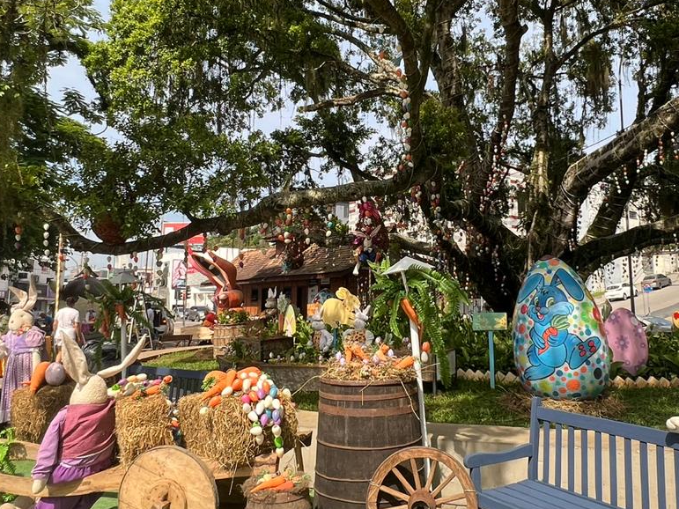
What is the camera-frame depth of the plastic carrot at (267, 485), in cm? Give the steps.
Edge pixels: (254, 486), (290, 481)
Actual span across the line of sight ≈ 23.2 cm
Apparent span = √((290 − 254)² + (486 − 481)²) = 36 px
Focal length ≈ 580 px
Distance = focal length × actual span ÷ apparent span = 580 × 23.2 ÷ 36 = 373.8 cm
